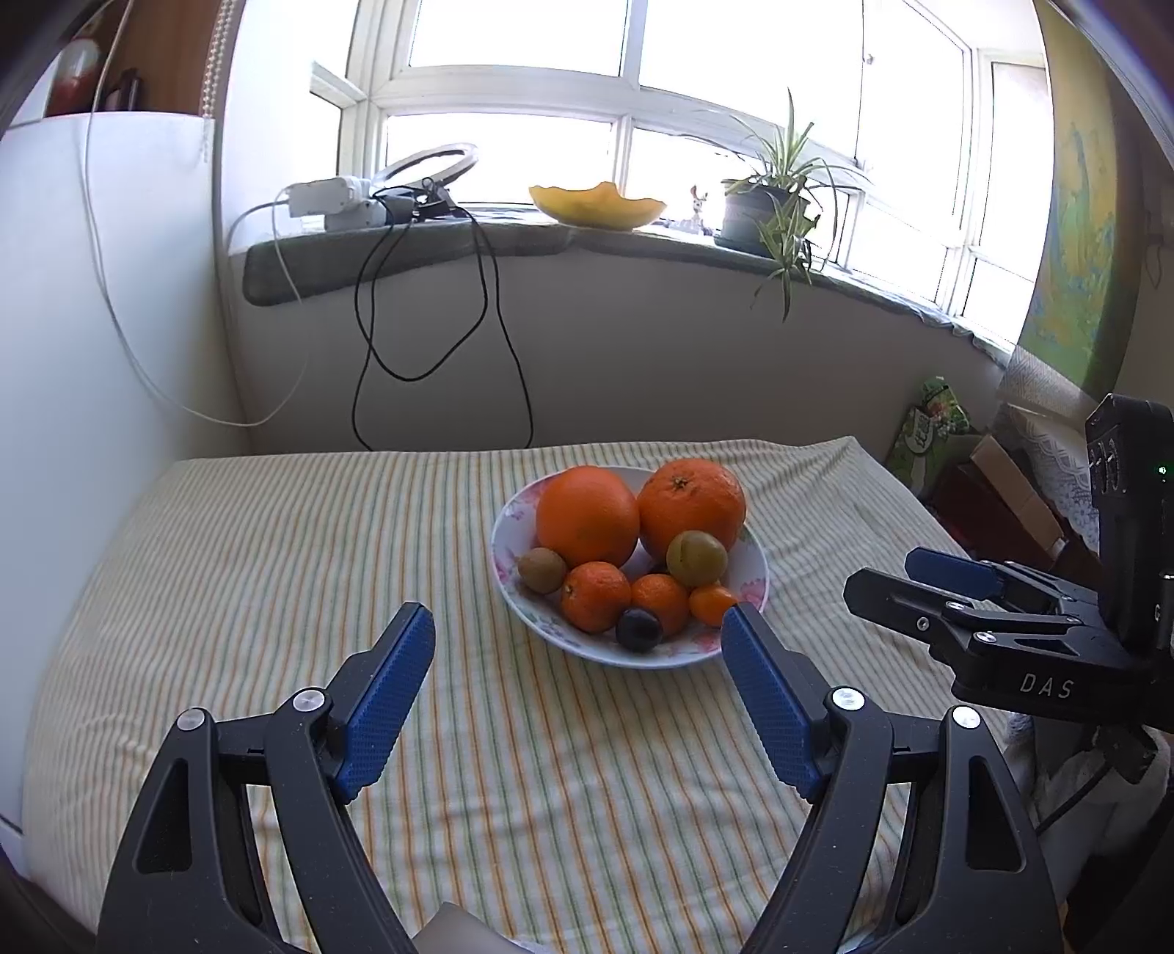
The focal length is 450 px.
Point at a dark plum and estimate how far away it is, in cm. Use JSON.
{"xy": [636, 629], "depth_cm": 21.8}
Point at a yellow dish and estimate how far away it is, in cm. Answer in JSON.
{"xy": [599, 202], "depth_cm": 45.9}
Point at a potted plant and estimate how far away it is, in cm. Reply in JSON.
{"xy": [770, 205], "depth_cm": 46.8}
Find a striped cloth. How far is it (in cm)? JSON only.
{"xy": [293, 557], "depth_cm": 27.5}
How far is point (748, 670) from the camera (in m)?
0.093
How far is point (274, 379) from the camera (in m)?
0.489
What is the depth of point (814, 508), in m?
0.383
